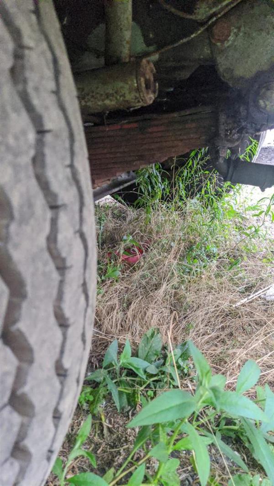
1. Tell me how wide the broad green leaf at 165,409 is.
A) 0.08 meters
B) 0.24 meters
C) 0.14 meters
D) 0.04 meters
D
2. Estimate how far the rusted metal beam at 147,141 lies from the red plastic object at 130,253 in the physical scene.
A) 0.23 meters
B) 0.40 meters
B
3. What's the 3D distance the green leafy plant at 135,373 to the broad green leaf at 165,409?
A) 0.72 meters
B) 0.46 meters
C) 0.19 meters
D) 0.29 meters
D
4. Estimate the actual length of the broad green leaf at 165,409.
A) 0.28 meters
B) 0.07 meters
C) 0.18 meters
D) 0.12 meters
D
